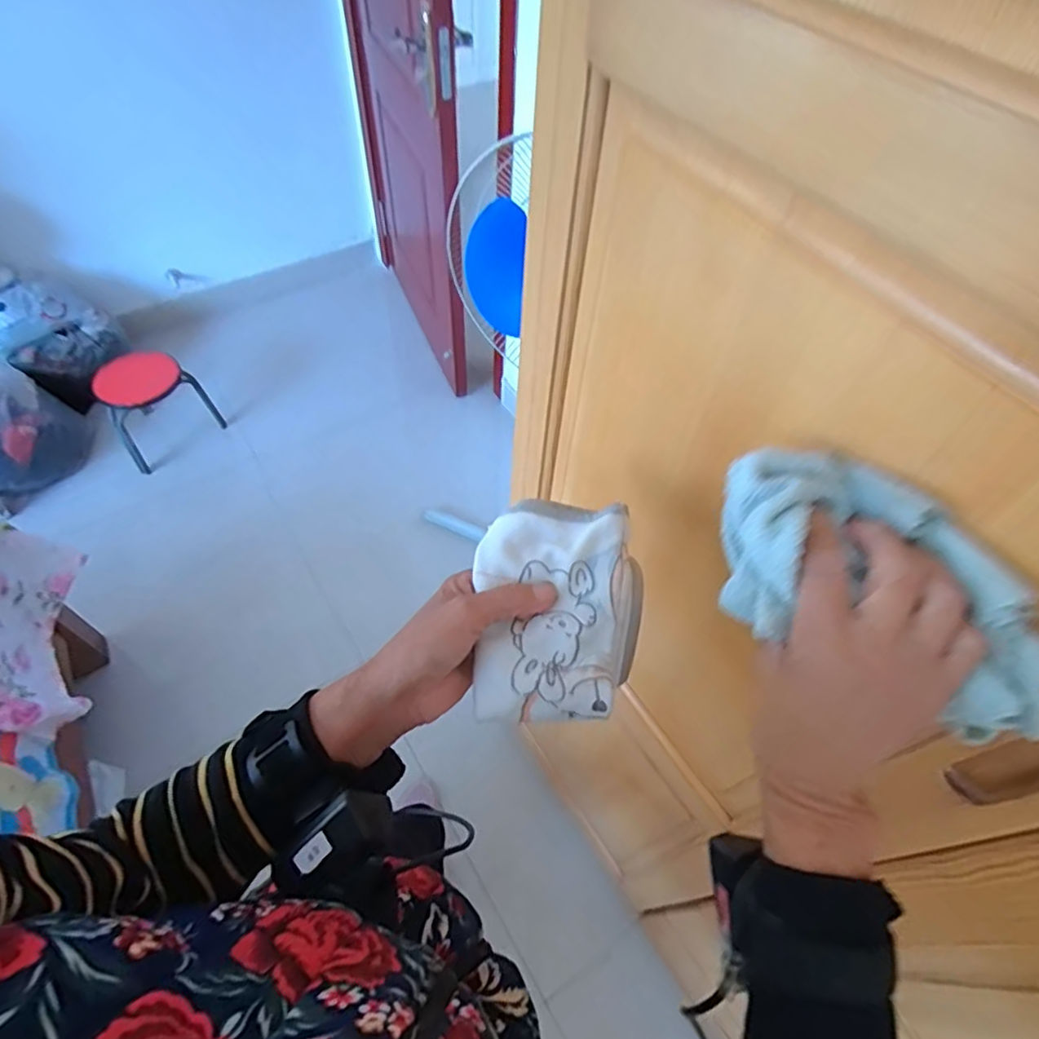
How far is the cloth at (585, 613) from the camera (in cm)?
38.2
